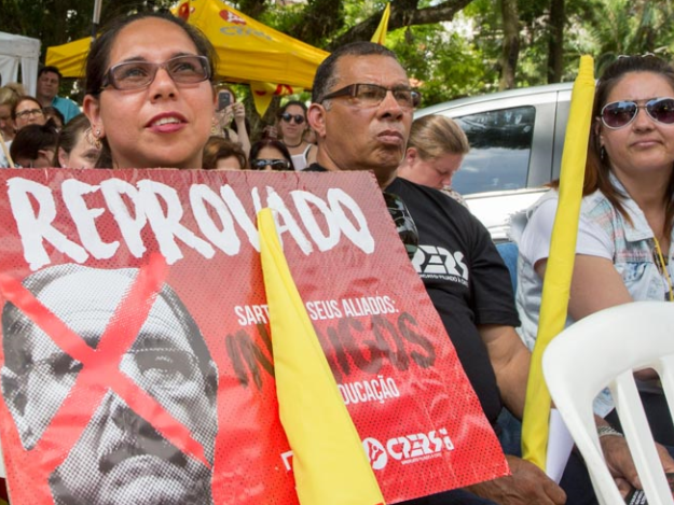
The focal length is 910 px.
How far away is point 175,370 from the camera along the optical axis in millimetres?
1478

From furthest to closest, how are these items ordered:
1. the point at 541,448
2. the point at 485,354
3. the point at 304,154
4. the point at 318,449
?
the point at 304,154, the point at 485,354, the point at 541,448, the point at 318,449

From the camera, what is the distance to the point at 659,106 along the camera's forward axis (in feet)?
9.46

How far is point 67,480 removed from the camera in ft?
4.38

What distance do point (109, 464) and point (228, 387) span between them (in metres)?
0.24

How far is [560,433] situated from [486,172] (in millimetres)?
3605

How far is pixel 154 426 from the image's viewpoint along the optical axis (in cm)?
142

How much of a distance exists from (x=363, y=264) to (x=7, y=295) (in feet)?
2.25

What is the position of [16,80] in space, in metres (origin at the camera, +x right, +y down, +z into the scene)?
(-3.17, -1.71, 9.06)

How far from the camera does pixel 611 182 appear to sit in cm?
298

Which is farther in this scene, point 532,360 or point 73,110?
point 73,110

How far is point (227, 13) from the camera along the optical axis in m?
9.59

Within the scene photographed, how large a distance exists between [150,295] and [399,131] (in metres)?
1.33

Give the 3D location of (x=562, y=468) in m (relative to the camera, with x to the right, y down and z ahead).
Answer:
(0.52, 0.50, 2.09)

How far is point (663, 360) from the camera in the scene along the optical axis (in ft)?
5.40

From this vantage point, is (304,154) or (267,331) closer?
(267,331)

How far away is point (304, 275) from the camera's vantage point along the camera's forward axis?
1.71 metres

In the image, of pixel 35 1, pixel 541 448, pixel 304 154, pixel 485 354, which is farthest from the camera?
pixel 35 1

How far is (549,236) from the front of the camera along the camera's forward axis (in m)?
2.73

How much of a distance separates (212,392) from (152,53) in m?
0.90

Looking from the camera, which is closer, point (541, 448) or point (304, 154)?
point (541, 448)

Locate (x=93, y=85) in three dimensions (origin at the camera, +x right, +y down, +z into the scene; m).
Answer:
(-0.57, -0.39, 2.15)

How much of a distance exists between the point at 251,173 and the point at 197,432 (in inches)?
22.1
